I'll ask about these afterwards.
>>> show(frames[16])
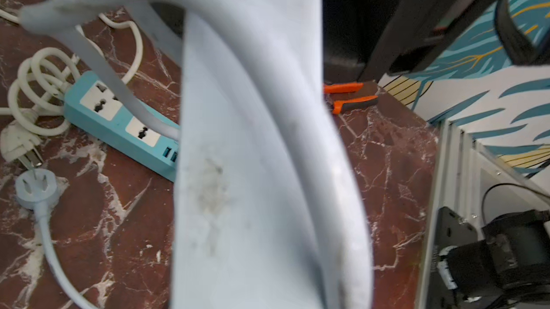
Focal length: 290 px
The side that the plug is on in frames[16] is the left.
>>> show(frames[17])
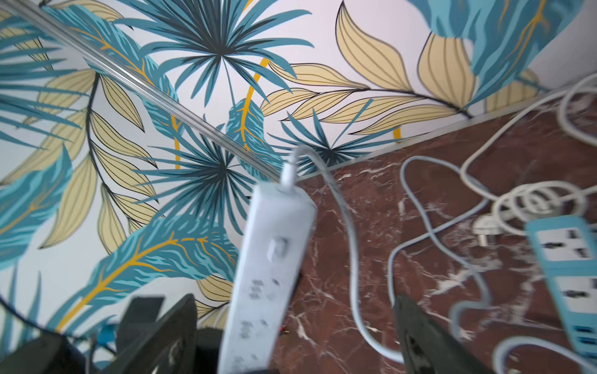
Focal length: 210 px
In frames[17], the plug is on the right.
